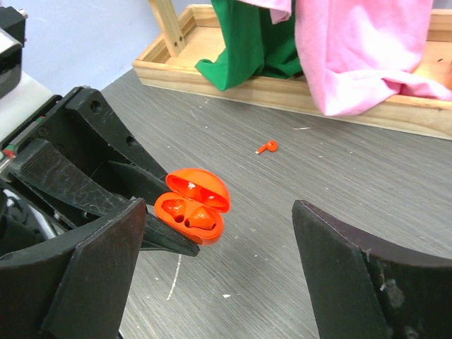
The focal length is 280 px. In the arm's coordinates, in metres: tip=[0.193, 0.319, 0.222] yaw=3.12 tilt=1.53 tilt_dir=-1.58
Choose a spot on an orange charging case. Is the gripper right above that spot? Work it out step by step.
Orange charging case: pixel (191, 208)
Going straight down, the gripper lands at: (258, 299)
Gap right in the image ≈ -0.024 m
Gap up in the image ≈ 0.016 m
Image right, in the arm's axes = (cos(yaw), sin(yaw)) = (cos(3.12), sin(3.12)) = (-1.000, 0.022)
Image up, in the arm's axes = (-sin(yaw), cos(yaw)) = (-0.022, -1.000)
Move = gap right × image right + gap up × image up = -0.024 × (-1.000, 0.022) + 0.016 × (-0.022, -1.000) = (0.024, -0.017) m
Target = tip + move = (0.193, 0.319) + (0.024, -0.017) = (0.217, 0.302) m
Distance to move = √(0.024² + (-0.017)²) = 0.029 m
Lined up (within 0.02 m)? 0.029 ≥ 0.02, so no
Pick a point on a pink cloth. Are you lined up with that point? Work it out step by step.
Pink cloth: pixel (360, 47)
Going straight down, the gripper lands at: (258, 299)
Gap right in the image ≈ 0.182 m
Gap up in the image ≈ 0.310 m
Image right, in the arm's axes = (cos(yaw), sin(yaw)) = (cos(3.12), sin(3.12)) = (-1.000, 0.022)
Image up, in the arm's axes = (-sin(yaw), cos(yaw)) = (-0.022, -1.000)
Move = gap right × image right + gap up × image up = 0.182 × (-1.000, 0.022) + 0.310 × (-0.022, -1.000) = (-0.189, -0.306) m
Target = tip + move = (0.193, 0.319) + (-0.189, -0.306) = (0.004, 0.013) m
Distance to move = √((-0.189)² + (-0.306)²) = 0.360 m
Lined up (within 0.02 m)? 0.360 ≥ 0.02, so no
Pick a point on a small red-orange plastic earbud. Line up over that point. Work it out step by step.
Small red-orange plastic earbud: pixel (272, 146)
Going straight down, the gripper lands at: (258, 299)
Gap right in the image ≈ 0.040 m
Gap up in the image ≈ 0.208 m
Image right, in the arm's axes = (cos(yaw), sin(yaw)) = (cos(3.12), sin(3.12)) = (-1.000, 0.022)
Image up, in the arm's axes = (-sin(yaw), cos(yaw)) = (-0.022, -1.000)
Move = gap right × image right + gap up × image up = 0.040 × (-1.000, 0.022) + 0.208 × (-0.022, -1.000) = (-0.045, -0.207) m
Target = tip + move = (0.193, 0.319) + (-0.045, -0.207) = (0.148, 0.112) m
Distance to move = √((-0.045)² + (-0.207)²) = 0.212 m
Lined up to begin with (within 0.02 m)? 0.212 ≥ 0.02, so no
